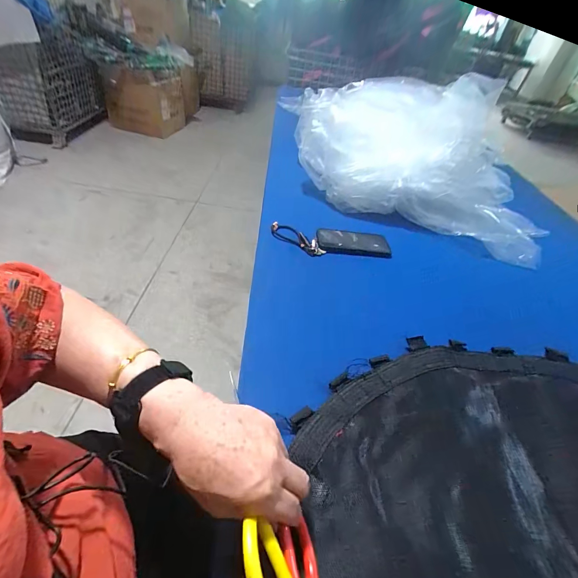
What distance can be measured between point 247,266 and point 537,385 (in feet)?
4.492

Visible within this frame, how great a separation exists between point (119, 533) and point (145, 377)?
0.625 ft

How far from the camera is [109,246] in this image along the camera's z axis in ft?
5.839

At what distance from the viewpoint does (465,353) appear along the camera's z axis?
0.517 metres

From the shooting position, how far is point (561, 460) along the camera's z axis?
0.423 m

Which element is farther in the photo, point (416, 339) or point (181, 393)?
point (416, 339)

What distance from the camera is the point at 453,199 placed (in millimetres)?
765

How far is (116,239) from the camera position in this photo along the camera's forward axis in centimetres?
180.8

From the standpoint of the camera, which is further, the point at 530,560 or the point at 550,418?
the point at 550,418

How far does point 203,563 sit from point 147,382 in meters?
0.266

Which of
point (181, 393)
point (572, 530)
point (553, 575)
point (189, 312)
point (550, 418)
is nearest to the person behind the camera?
point (181, 393)

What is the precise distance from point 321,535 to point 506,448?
28.2cm

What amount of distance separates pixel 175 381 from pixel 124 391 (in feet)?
0.139

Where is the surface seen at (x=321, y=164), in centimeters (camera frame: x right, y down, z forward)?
(8.5, -33.0, 84.2)

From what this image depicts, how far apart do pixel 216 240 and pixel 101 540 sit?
172.5 centimetres

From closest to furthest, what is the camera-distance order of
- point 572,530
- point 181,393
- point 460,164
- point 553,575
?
point 181,393 < point 553,575 < point 572,530 < point 460,164

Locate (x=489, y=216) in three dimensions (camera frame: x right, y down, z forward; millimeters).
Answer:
(503, -182, 796)

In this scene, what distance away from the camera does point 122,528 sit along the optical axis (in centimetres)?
34.2

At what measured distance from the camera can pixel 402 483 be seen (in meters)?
0.374

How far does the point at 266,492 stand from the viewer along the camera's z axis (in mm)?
249

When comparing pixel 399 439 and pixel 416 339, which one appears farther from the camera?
pixel 416 339

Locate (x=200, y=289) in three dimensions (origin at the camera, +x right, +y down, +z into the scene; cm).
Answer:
(-44.5, 0.1, 159.8)

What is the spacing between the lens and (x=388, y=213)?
0.811 meters
